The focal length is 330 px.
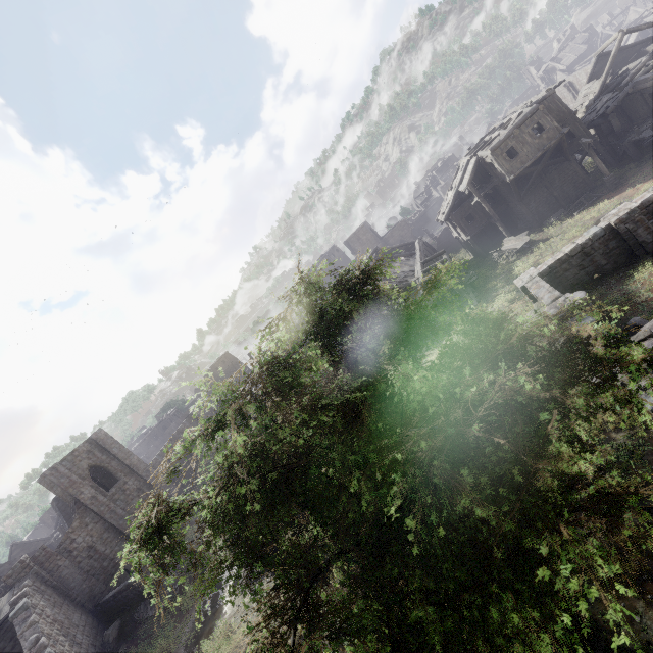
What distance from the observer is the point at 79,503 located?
27.0 meters

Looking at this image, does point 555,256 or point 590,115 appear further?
point 590,115

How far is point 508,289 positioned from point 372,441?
22971 mm

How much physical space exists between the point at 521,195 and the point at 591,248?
15.4 m

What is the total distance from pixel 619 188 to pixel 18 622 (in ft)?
159

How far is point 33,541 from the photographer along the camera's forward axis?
45.3 metres

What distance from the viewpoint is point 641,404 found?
3.75 meters

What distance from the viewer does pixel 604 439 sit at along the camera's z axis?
10250 mm

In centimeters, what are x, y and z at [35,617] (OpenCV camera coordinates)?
(-1632, 1632, 1830)

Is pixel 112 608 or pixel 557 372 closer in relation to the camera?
pixel 557 372

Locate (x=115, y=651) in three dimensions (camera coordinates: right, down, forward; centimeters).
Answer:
(-1307, 2016, 2025)

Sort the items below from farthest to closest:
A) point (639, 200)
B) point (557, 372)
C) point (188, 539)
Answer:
1. point (188, 539)
2. point (639, 200)
3. point (557, 372)

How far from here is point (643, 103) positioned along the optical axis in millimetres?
25828

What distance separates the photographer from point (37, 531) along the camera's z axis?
7950 cm

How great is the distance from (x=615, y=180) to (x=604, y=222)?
42.3 ft

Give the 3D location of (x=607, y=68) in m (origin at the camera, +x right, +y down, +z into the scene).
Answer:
(25.13, -23.03, 29.19)

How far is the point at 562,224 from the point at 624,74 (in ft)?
51.2

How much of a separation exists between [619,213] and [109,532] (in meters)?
41.3

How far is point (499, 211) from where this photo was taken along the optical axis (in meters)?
33.0

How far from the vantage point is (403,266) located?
3338 cm

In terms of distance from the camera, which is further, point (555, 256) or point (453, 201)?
point (453, 201)

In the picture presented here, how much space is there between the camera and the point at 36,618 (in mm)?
18281

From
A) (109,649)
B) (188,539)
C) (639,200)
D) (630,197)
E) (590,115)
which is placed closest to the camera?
(639,200)
